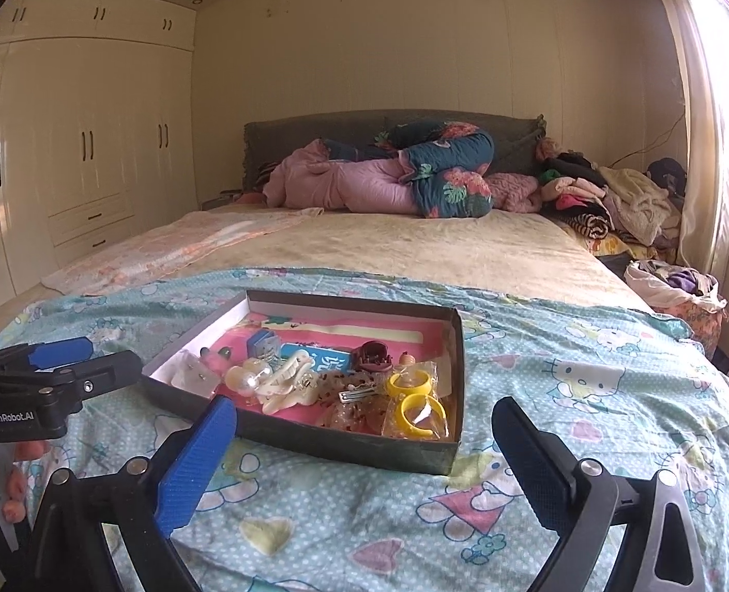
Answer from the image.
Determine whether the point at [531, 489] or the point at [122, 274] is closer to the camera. the point at [531, 489]
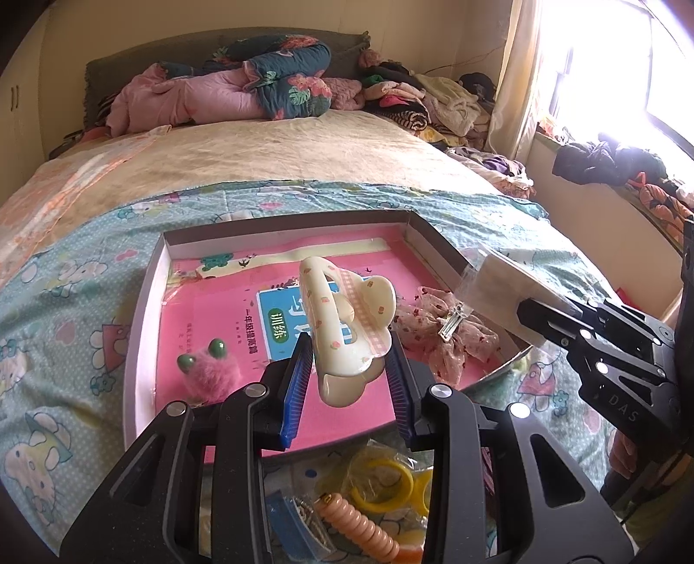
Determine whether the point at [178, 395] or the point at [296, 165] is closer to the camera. the point at [178, 395]
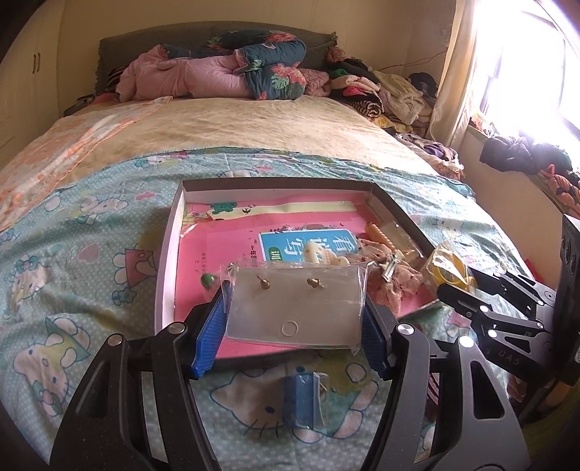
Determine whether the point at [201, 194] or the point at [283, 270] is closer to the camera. the point at [283, 270]
